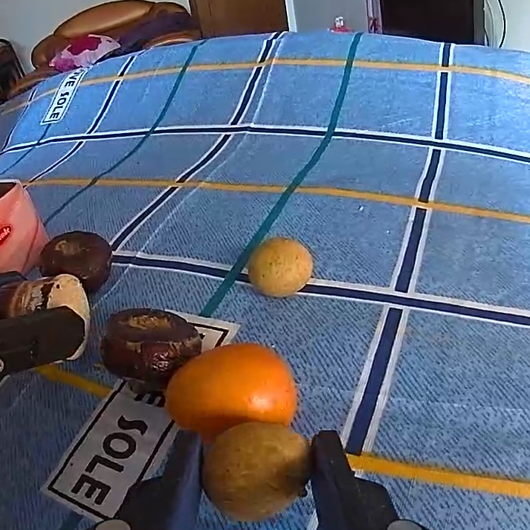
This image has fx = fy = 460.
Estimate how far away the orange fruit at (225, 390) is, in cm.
14.5
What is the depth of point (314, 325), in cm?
18.4
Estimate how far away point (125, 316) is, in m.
0.169
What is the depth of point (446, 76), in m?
0.290
